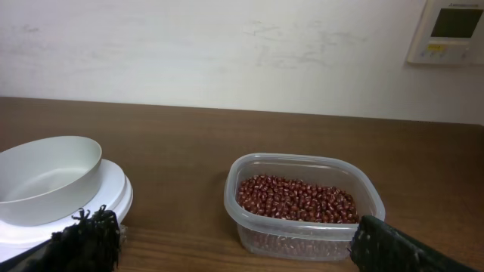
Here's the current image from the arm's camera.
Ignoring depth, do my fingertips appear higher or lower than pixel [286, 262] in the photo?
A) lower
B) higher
B
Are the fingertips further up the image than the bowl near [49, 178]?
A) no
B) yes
A
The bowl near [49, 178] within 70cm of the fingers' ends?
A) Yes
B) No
A
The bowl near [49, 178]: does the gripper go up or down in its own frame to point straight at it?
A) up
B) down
B
